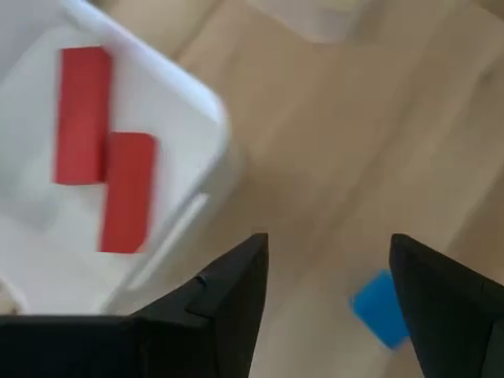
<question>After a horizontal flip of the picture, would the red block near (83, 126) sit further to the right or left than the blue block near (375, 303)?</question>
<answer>right</answer>
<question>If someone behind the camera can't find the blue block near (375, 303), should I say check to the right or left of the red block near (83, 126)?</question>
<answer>right</answer>
